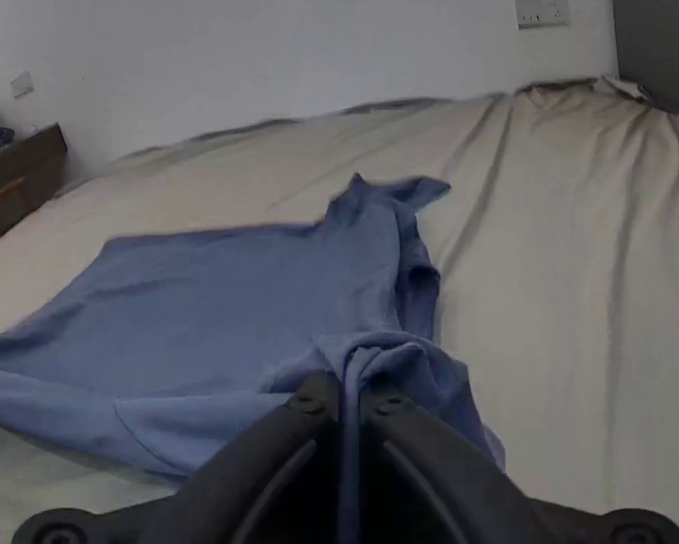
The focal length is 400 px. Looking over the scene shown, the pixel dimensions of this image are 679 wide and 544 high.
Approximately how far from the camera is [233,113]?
1.357m

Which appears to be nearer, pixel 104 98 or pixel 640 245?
pixel 640 245

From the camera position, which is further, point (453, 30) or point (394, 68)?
point (394, 68)

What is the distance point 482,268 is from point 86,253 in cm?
74.2

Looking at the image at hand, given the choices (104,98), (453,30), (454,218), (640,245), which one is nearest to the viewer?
(640,245)

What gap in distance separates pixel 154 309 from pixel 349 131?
75.9 centimetres

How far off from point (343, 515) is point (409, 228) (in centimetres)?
43.3

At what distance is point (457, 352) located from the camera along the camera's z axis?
35.1cm

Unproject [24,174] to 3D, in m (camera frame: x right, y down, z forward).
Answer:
(-1.333, -0.357, 1.333)

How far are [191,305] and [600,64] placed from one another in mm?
1359

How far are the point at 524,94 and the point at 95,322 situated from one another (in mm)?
1237

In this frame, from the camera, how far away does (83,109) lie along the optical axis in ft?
4.709

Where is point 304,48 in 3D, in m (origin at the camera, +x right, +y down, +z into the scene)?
(-0.120, -0.725, 1.179)

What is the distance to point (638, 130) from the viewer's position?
0.664 metres

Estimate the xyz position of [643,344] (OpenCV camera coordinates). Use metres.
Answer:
(0.266, 0.074, 0.290)

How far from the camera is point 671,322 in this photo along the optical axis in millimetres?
294

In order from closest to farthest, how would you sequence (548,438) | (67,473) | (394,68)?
(548,438), (67,473), (394,68)

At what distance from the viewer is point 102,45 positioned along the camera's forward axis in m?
1.255

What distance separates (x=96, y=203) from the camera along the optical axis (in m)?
1.027

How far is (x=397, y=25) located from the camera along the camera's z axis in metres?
1.086

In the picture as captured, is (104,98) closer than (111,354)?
No

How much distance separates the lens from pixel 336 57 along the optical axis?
3.874ft

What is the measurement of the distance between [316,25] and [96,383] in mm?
1185
